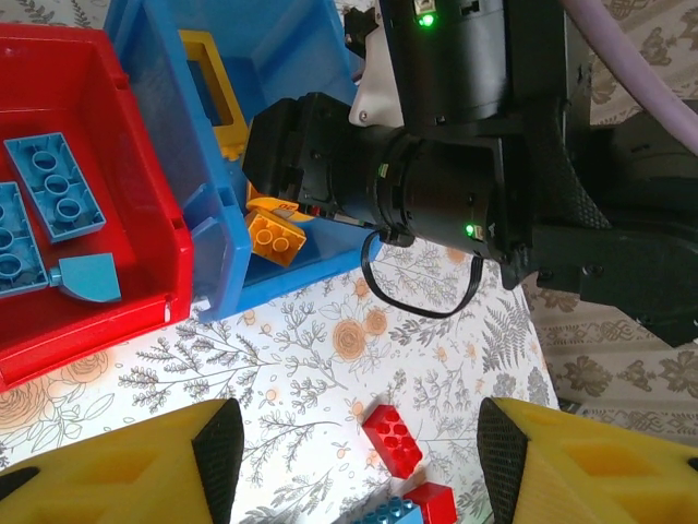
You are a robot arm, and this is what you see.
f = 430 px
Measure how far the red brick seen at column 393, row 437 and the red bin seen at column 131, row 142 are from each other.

About 0.324 meters, straight-line.

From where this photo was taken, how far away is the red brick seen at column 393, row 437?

Depth: 0.396 meters.

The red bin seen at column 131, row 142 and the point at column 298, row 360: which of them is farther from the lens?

I think the point at column 298, row 360.

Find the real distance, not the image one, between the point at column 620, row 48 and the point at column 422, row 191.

About 0.095 meters, straight-line.

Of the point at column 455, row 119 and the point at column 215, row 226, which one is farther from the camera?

It's the point at column 215, row 226.

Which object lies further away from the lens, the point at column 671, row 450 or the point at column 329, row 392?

the point at column 329, row 392

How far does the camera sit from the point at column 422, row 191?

I'd say 0.195 meters.

